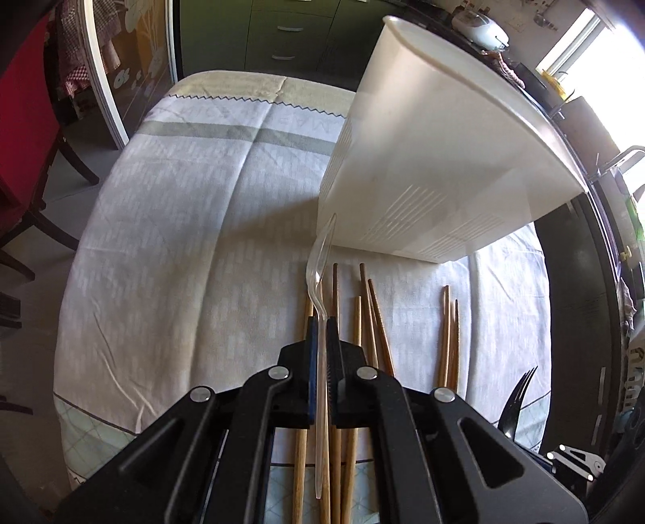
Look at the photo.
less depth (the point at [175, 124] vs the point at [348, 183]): the point at [348, 183]
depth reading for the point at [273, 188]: 8.0 in
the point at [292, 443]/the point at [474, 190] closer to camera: the point at [474, 190]
